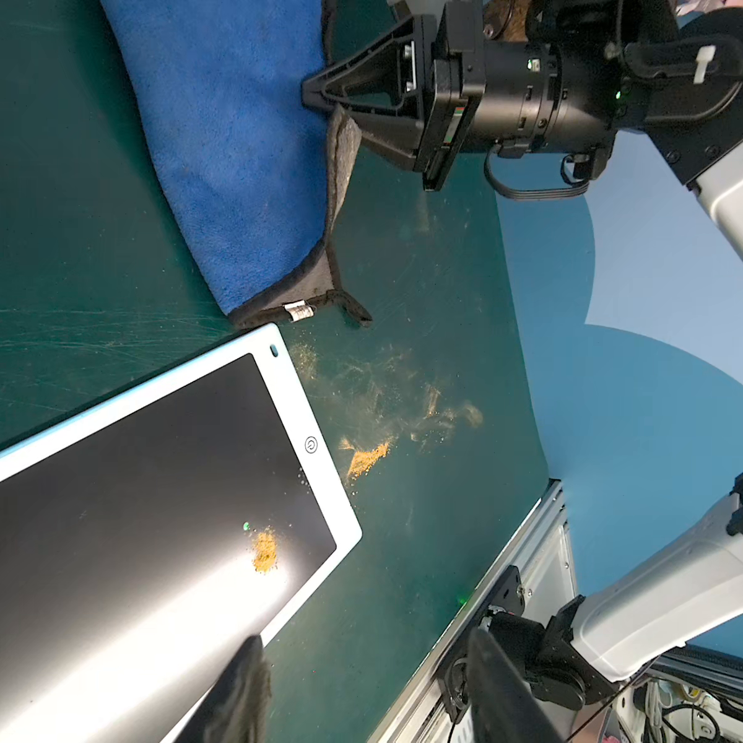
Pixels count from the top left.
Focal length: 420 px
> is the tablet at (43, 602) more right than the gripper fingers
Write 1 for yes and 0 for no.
0
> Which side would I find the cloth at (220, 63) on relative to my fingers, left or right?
left
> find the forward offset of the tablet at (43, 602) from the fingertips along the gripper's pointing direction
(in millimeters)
around 79 mm
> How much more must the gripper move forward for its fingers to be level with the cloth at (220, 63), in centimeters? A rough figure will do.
around 25 cm
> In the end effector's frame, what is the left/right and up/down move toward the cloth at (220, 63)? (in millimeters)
left by 89 mm; up by 142 mm
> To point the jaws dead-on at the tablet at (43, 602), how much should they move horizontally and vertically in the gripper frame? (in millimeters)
left by 162 mm; down by 91 mm
